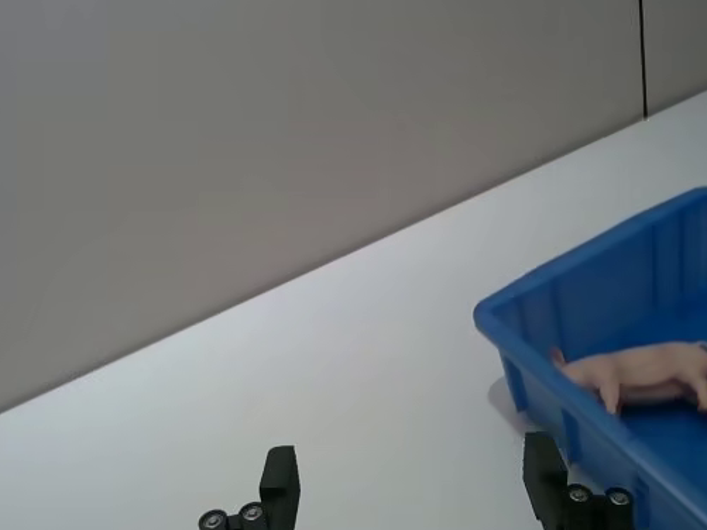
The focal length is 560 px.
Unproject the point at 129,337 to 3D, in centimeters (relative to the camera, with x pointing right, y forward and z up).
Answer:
(-19.7, 49.8, -6.4)

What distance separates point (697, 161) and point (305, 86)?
356 mm

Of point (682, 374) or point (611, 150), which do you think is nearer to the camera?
point (682, 374)

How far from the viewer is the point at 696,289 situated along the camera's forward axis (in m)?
0.347

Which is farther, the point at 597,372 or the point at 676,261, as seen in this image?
the point at 676,261

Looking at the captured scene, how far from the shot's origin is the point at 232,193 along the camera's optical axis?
0.482 m

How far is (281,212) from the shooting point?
504mm

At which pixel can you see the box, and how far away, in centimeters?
(632, 281), 32.1 centimeters

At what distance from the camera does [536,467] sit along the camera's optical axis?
0.527 feet

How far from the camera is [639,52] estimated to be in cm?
55.8

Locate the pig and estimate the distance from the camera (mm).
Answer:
(639, 368), 274 mm

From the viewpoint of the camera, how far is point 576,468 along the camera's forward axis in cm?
27.8

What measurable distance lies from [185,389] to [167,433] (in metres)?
0.041

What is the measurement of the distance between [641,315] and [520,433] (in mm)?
110

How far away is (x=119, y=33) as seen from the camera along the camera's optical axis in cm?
41.3

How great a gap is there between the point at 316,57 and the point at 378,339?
23.8 centimetres

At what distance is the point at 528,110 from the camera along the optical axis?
54.5 centimetres

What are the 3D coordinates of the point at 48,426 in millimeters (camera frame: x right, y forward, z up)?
(-232, 431, -123)

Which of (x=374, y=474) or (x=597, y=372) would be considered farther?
(x=374, y=474)
